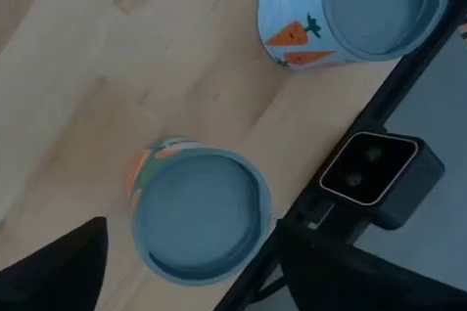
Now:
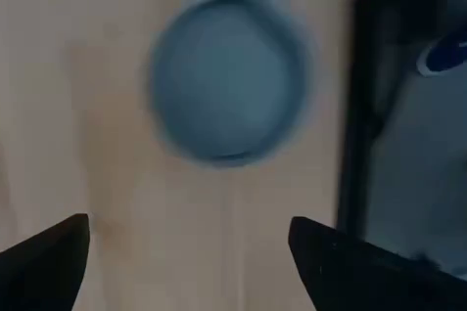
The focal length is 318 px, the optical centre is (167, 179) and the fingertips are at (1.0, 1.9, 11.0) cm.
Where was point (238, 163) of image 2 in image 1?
[154, 267]
